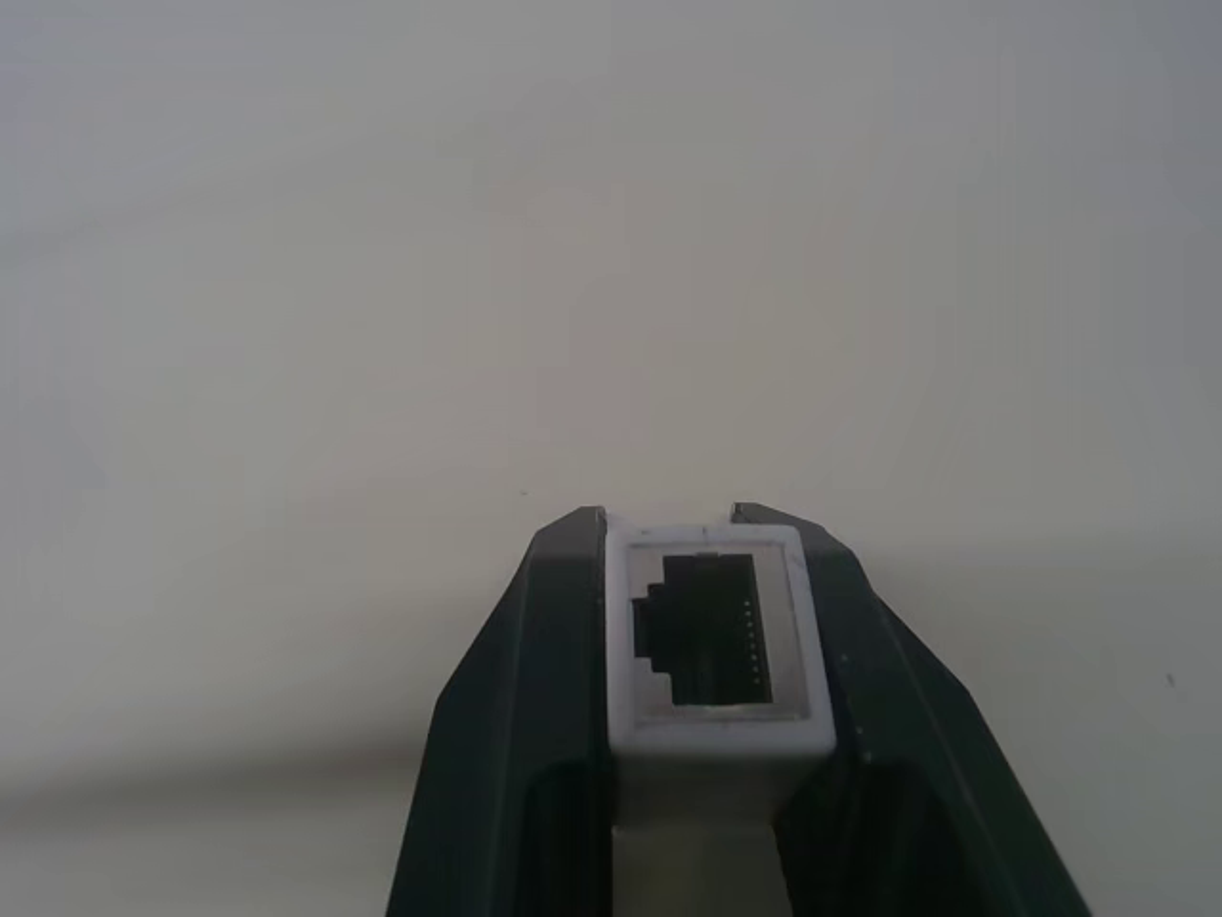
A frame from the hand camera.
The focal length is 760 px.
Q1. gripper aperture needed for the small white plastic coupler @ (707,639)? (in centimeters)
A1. I'd put it at 1.9 cm.

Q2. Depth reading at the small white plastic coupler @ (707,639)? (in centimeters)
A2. Maybe 7.0 cm.

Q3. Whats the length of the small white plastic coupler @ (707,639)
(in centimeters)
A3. Maybe 2.9 cm.

